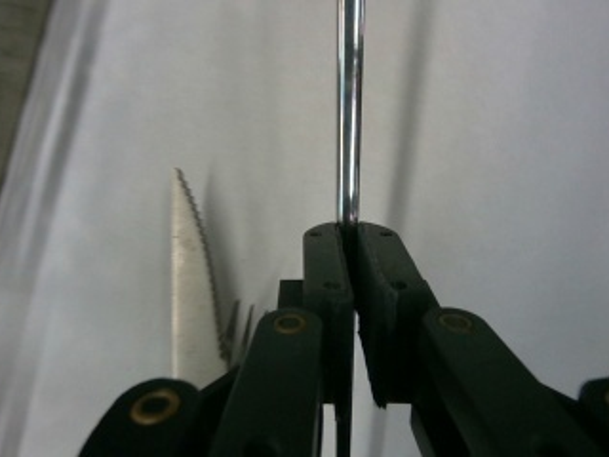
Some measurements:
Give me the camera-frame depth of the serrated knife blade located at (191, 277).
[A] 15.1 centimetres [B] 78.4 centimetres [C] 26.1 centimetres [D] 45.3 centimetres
A
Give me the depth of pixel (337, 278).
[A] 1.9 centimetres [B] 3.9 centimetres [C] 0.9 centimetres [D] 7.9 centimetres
D
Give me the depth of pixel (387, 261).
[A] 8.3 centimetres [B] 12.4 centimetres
A
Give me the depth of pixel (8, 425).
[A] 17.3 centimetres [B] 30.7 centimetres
A
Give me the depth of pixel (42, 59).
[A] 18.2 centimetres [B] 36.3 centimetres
A
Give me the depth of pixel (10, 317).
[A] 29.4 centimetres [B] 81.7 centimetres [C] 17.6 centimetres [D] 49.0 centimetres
C
